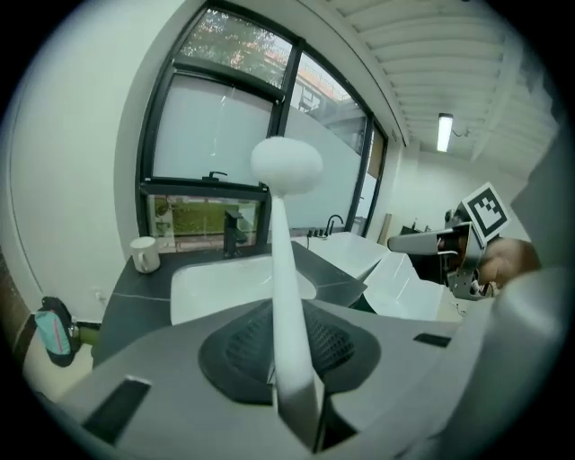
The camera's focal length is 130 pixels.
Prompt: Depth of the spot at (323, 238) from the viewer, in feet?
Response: 6.4

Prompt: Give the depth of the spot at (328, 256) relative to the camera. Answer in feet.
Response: 4.8

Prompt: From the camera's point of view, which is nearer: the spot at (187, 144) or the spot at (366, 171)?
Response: spot at (187, 144)

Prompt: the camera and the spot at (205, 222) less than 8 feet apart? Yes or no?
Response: Yes

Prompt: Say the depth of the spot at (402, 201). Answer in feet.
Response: 10.0

